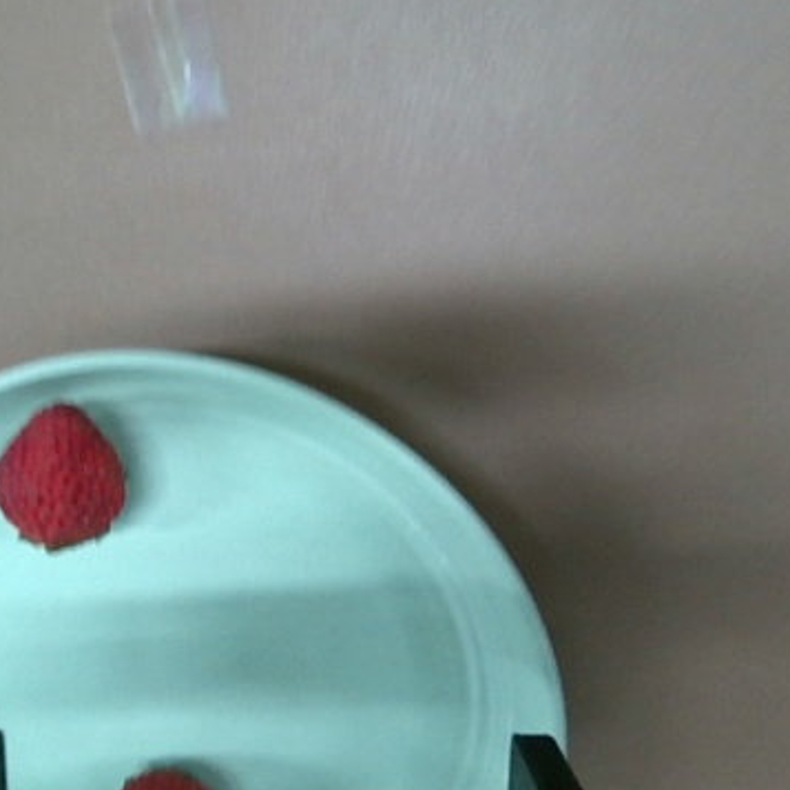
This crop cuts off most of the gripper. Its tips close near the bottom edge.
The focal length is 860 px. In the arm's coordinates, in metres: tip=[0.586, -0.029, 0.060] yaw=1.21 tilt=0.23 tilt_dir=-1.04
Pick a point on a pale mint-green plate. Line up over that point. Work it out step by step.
Pale mint-green plate: pixel (330, 618)
Where the gripper would land: (310, 603)
Gap right in the image: about 0.006 m
Gap up in the image: about -0.003 m
Image right, in the arm's axes = (cos(yaw), sin(yaw)) = (cos(1.21), sin(1.21)) = (0.353, 0.936)
Image up, in the arm's axes = (-sin(yaw), cos(yaw)) = (-0.936, 0.353)
Move = gap right * image right + gap up * image up = 0.006 * (0.353, 0.936) + (-0.003) * (-0.936, 0.353) = (0.005, 0.005) m
New position = tip + move = (0.586, -0.029) + (0.005, 0.005) = (0.591, -0.024) m
Length of the move = sqrt(0.005^2 + 0.005^2) = 0.007 m
Lined up before the move (within 0.02 m)? 0.007 < 0.02, so yes
